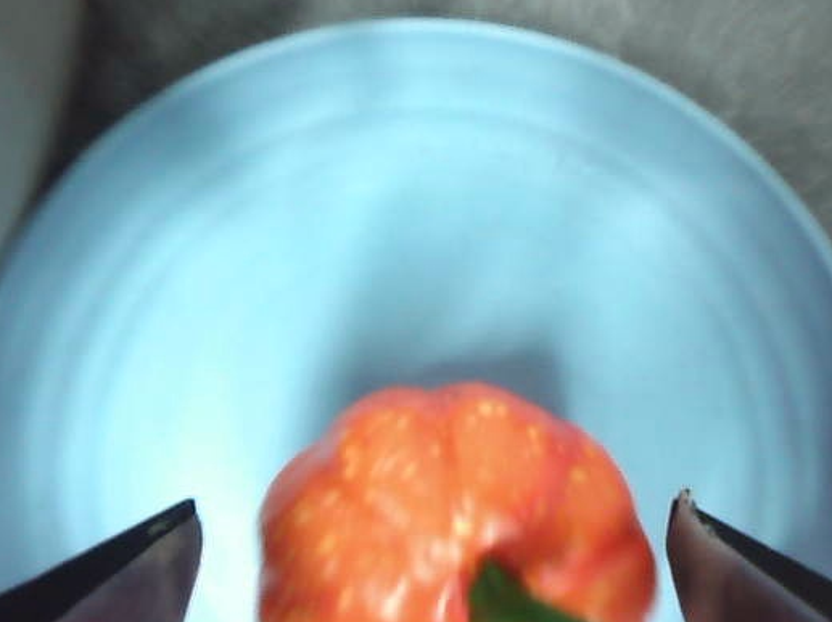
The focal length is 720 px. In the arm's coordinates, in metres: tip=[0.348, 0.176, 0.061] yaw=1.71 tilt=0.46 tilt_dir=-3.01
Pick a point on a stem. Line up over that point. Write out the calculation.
Stem: pixel (504, 606)
Going straight down, the gripper lands at: (435, 518)
Offset right in the picture ≈ 0.010 m
Offset up in the picture ≈ -0.012 m
Picture right, in the arm's axes = (cos(yaw), sin(yaw)) = (cos(1.71), sin(1.71)) = (-0.139, 0.990)
Picture up, in the arm's axes = (-sin(yaw), cos(yaw)) = (-0.990, -0.139)
Move = offset right · picture right + offset up · picture up = 0.010 · (-0.139, 0.990) + (-0.012) · (-0.990, -0.139) = (0.010, 0.012) m
Target = tip + move = (0.348, 0.176) + (0.010, 0.012) = (0.358, 0.188) m
Distance to move = √(0.010² + 0.012²) = 0.016 m
Lined up to begin with (within 0.02 m)? 0.016 < 0.02, so yes
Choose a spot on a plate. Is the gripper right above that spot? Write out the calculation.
Plate: pixel (361, 208)
Going straight down, the gripper lands at: (435, 518)
Offset right in the picture ≈ -0.019 m
Offset up in the picture ≈ 0.071 m
Picture right, in the arm's axes = (cos(yaw), sin(yaw)) = (cos(1.71), sin(1.71)) = (-0.139, 0.990)
Picture up, in the arm's axes = (-sin(yaw), cos(yaw)) = (-0.990, -0.139)
Move = offset right · picture right + offset up · picture up = -0.019 · (-0.139, 0.990) + 0.071 · (-0.990, -0.139) = (-0.068, -0.029) m
Target = tip + move = (0.348, 0.176) + (-0.068, -0.029) = (0.280, 0.147) m
Distance to move = √((-0.068)² + (-0.029)²) = 0.074 m
Lined up (within 0.02 m)? 0.074 ≥ 0.02, so no
